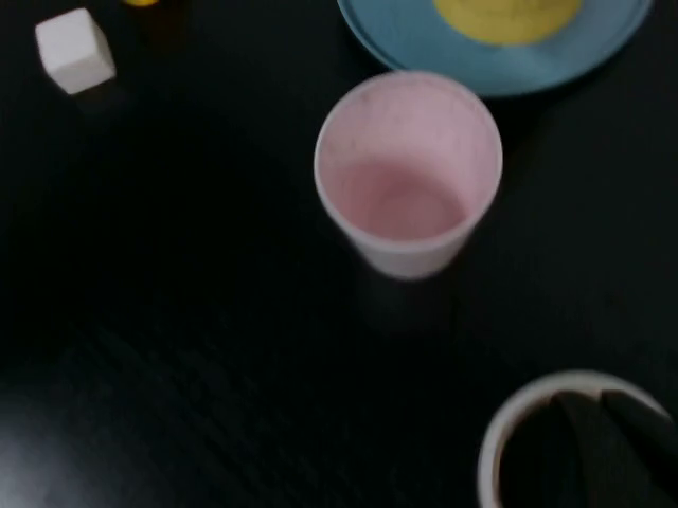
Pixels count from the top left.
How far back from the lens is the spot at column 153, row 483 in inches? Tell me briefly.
The depth is 13.5 inches.
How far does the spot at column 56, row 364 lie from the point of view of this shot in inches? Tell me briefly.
I'd say 14.4 inches.
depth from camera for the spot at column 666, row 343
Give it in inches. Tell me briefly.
Roughly 13.0 inches.
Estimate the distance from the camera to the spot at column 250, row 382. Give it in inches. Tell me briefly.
13.8 inches, roughly.
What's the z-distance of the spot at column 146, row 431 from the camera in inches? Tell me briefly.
About 13.8 inches from the camera.
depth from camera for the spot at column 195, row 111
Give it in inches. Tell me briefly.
It's 15.9 inches away.
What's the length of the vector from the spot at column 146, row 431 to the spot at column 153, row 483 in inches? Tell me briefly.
About 1.1 inches.
